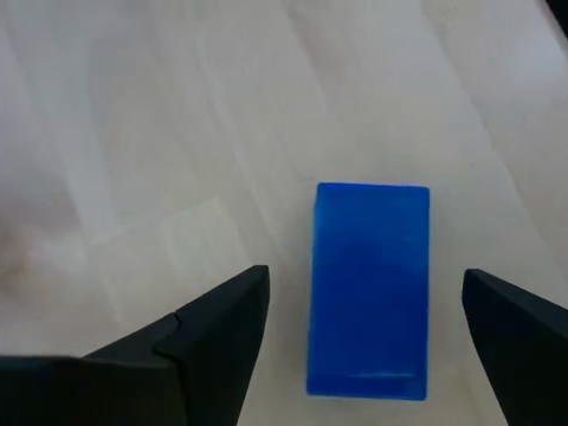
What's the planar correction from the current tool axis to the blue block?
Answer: 0.3 cm right, 0.3 cm down.
